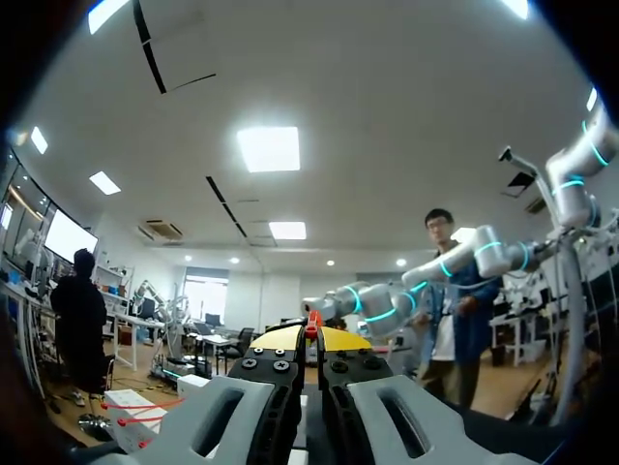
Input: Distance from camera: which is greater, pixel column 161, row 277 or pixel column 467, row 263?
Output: pixel column 161, row 277
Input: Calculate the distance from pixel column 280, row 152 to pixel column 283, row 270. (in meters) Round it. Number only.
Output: 3.9
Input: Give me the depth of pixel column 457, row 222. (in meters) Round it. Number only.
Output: 3.2
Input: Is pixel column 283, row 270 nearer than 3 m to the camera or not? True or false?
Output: false
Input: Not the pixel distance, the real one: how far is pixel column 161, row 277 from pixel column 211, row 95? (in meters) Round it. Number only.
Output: 5.4
